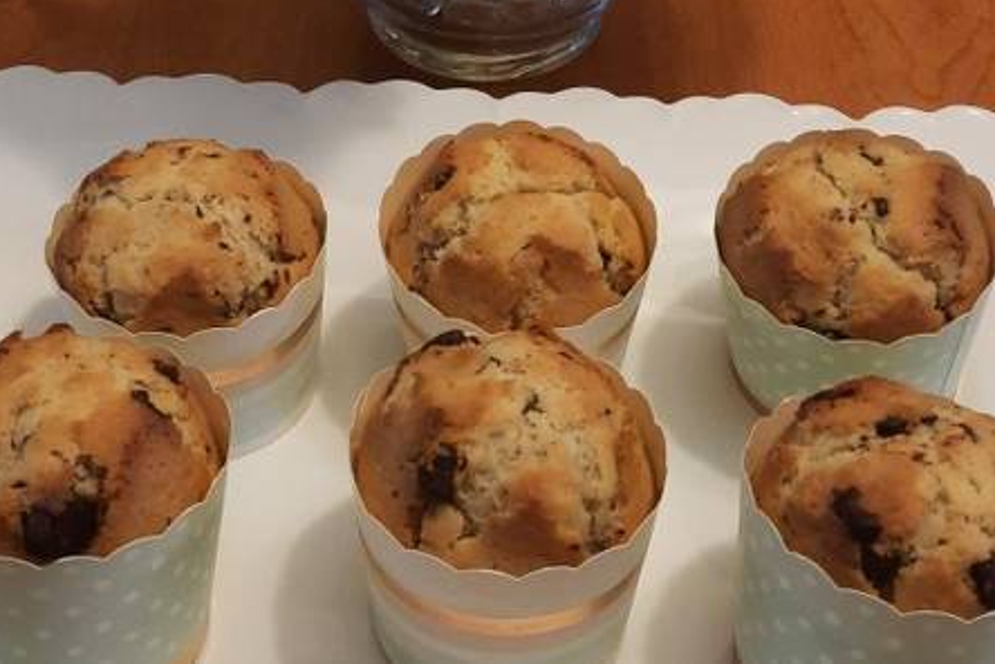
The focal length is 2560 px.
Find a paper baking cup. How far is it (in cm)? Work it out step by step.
Pixel: (245, 348)
Opposite edges: (66, 299), (317, 364)
Size in pixels = √((317 - 66)² + (364 - 299)²) = 259 px
Physical size ≈ 6.4 cm
Depth = focal length · physical size / size in pixels = 2560 · 6.4 / 259 = 63.3 cm
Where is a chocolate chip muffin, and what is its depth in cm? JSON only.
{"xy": [922, 501], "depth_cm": 56.4}
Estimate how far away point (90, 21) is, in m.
0.788
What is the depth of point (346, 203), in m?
0.705
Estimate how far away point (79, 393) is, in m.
0.581
